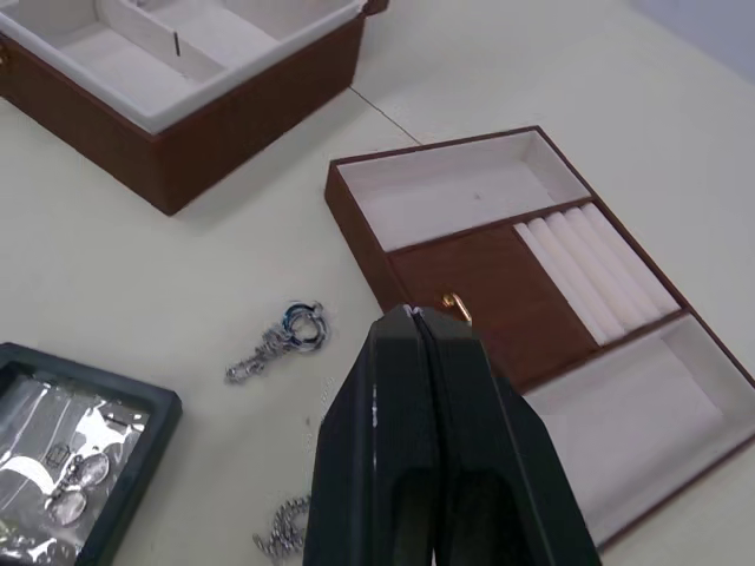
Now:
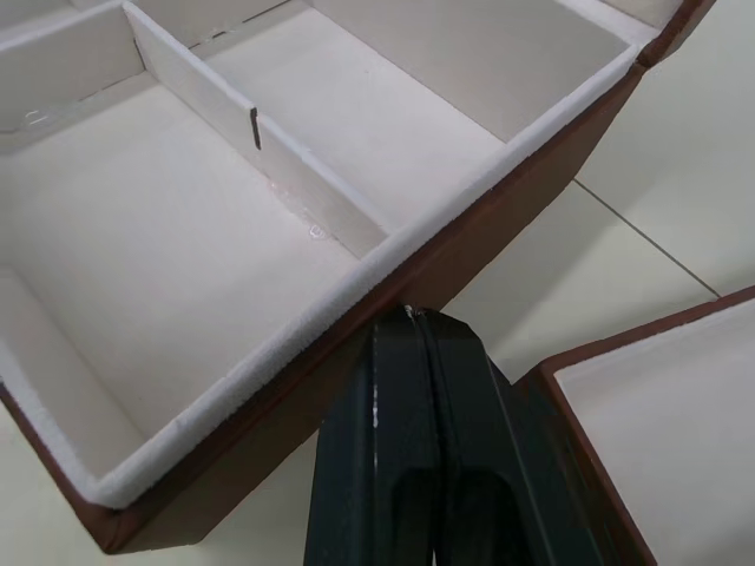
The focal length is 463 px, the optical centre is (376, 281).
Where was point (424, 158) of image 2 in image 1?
hidden
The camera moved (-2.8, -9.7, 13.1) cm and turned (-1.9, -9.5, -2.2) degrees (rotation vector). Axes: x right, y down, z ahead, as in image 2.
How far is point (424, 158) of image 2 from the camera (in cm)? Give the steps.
In image 1: hidden, so can't triangulate
Depth by eye ≈ 16.6 cm
